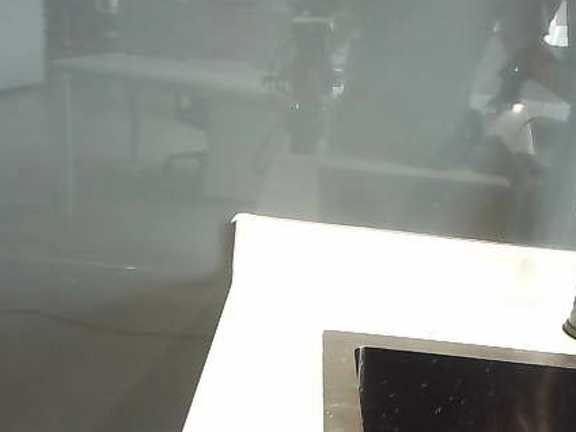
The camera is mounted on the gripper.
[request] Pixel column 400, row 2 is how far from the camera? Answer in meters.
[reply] 0.538 meters
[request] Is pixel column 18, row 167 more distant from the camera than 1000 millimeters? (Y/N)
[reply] N
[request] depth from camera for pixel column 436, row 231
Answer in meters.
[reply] 0.601 meters
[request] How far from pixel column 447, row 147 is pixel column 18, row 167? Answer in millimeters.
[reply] 397 millimeters
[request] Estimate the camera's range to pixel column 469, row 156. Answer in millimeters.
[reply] 577 millimeters
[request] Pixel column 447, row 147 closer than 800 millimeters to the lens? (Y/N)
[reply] Y
